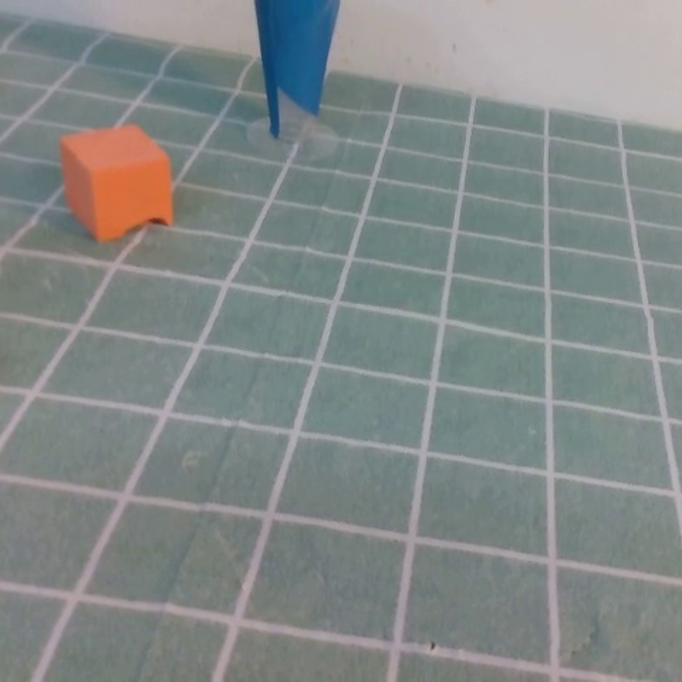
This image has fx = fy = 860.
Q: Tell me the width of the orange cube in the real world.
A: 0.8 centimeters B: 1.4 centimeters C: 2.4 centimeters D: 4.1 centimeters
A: D: 4.1 centimeters
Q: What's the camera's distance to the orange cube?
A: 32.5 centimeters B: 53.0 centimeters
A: A: 32.5 centimeters
